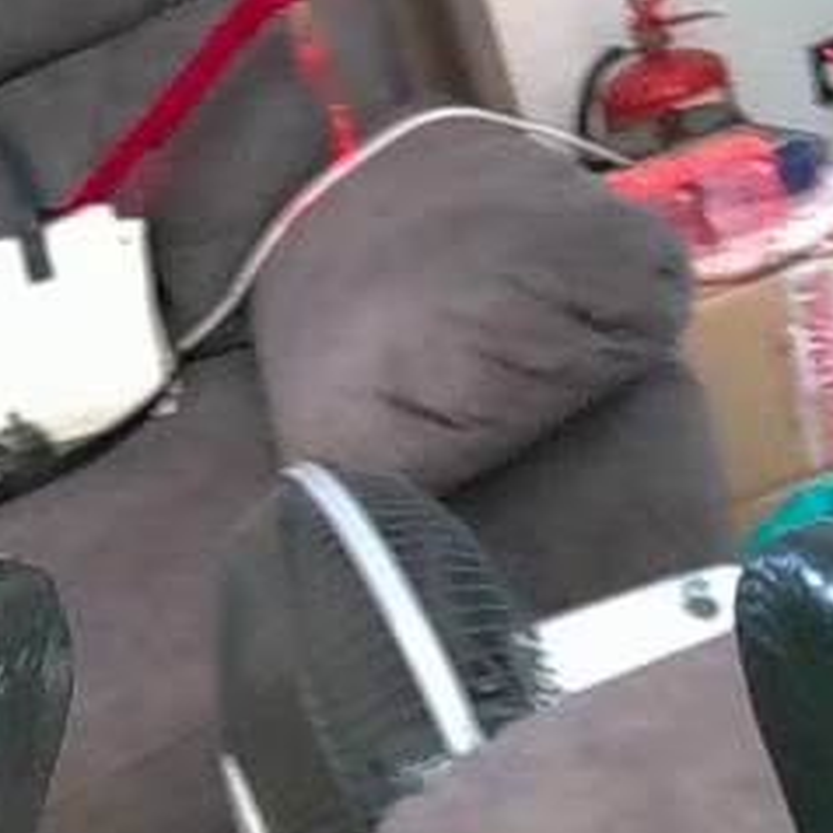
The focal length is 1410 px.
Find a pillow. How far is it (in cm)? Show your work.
Pixel: (463, 295)
Opposite edges: (272, 407), (621, 199)
Span in pixels = sqrt((621 - 272)^2 + (407 - 199)^2) = 406 px
Real span ≈ 25.6 cm
Depth = focal length * real span / span in pixels = 1410 * 25.6 / 406 = 88.9 cm
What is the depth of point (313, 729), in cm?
59.6
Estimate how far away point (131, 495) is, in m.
1.011
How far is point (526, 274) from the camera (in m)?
0.834
